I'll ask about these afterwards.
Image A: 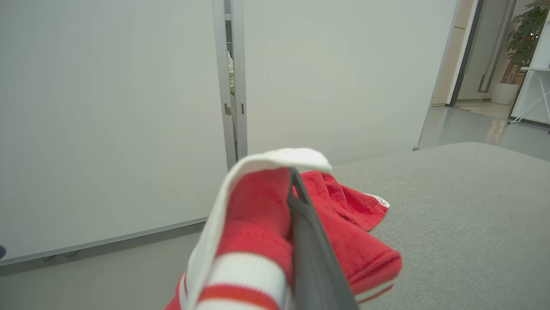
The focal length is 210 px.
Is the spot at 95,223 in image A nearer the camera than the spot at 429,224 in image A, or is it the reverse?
the spot at 429,224 in image A

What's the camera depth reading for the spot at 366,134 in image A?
39.7 inches

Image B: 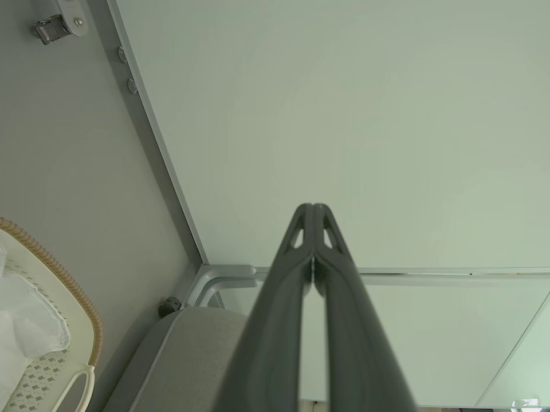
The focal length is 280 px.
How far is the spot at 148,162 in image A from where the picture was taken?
27.1 inches

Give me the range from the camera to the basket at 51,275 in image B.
15.5 inches

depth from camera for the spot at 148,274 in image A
24.8 inches

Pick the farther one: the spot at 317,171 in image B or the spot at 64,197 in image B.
the spot at 317,171 in image B

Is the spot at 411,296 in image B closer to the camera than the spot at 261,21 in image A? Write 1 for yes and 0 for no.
0

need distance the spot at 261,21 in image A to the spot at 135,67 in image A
15.5 inches

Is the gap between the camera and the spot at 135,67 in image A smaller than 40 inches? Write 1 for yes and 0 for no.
1

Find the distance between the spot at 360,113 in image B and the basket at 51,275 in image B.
23.8 inches

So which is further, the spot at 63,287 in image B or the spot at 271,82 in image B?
the spot at 271,82 in image B

